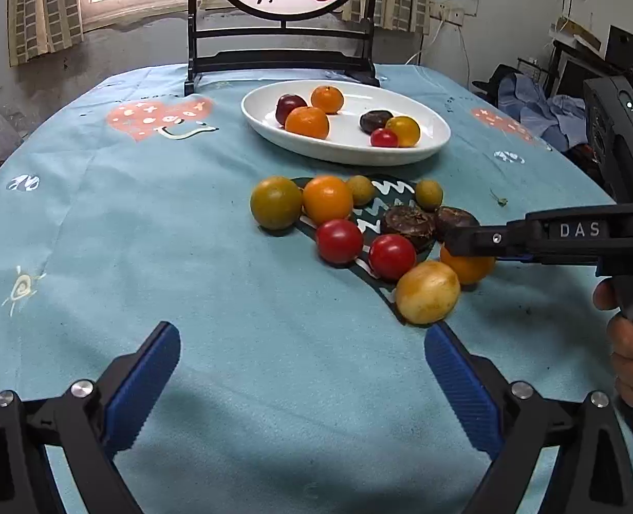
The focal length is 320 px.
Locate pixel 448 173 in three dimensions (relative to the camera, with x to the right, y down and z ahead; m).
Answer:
(0.150, -0.092, 0.326)

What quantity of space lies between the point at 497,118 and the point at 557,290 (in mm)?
420

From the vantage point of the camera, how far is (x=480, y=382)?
76 mm

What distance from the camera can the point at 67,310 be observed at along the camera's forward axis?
15.0 cm

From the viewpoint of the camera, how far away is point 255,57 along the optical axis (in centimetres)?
49.8

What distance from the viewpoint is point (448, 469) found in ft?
0.374

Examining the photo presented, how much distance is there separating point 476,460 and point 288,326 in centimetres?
12.6

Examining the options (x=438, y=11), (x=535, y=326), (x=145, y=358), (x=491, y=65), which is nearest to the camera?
(x=145, y=358)

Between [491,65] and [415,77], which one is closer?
[415,77]

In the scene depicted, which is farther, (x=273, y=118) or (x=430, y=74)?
(x=430, y=74)

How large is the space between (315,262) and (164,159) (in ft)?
0.649

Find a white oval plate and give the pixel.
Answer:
[425, 143]

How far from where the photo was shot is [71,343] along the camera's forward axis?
0.136 meters

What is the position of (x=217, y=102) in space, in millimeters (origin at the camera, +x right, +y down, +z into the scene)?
(-143, -224, 405)

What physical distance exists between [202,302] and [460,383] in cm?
14.4

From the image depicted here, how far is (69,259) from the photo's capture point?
18.0cm

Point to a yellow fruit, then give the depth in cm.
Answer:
(427, 292), 16.6 cm

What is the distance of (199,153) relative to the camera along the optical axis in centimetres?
29.4

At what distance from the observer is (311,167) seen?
294 mm
